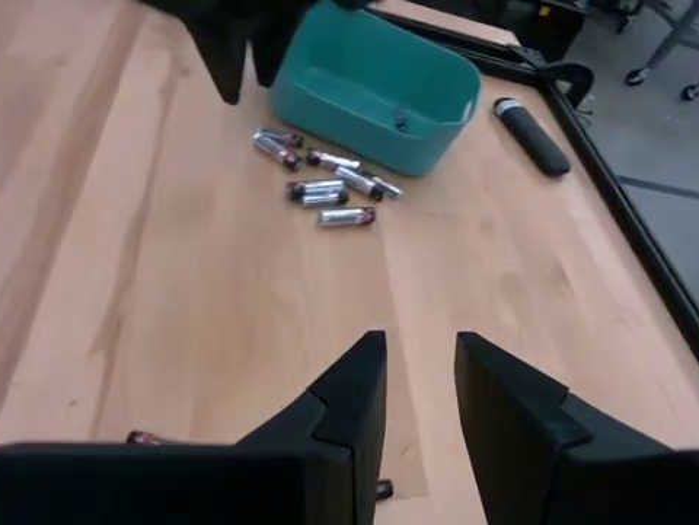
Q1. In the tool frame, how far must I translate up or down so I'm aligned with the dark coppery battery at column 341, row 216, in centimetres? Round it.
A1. down by 5 centimetres

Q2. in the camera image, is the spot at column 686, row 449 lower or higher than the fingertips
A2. lower

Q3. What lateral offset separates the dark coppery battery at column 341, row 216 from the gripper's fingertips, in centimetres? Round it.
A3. left by 4 centimetres

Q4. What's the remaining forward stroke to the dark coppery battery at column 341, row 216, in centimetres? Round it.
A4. 29 centimetres

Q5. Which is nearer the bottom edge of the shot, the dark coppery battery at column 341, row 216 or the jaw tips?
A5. the jaw tips

